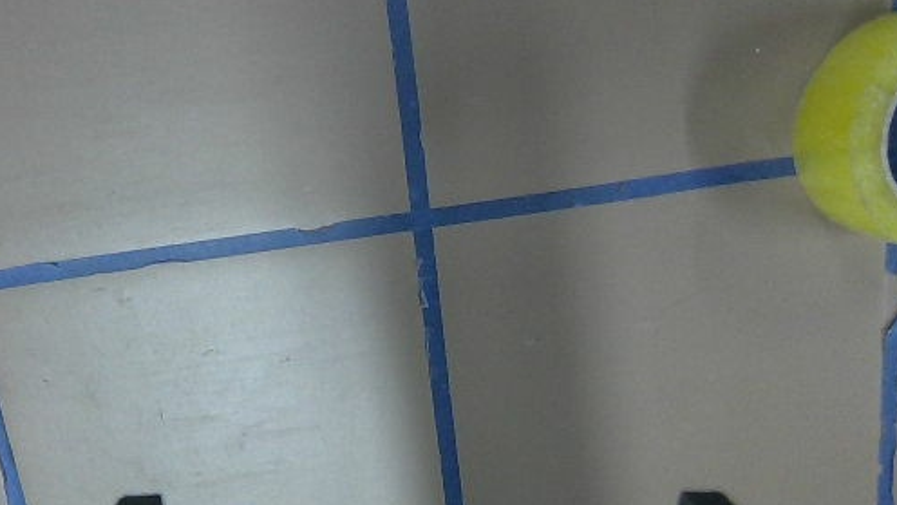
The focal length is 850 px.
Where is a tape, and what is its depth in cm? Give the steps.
Pixel: (856, 87)
Edges: (858, 28), (858, 230)
Span in pixels = 230 - 28 = 202 px
True span ≈ 9.4 cm
Distance = focal length × true span / span in pixels = 850 × 9.4 / 202 = 39.6 cm
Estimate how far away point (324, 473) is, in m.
0.461
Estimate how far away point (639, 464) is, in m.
0.462
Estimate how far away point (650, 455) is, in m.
0.460
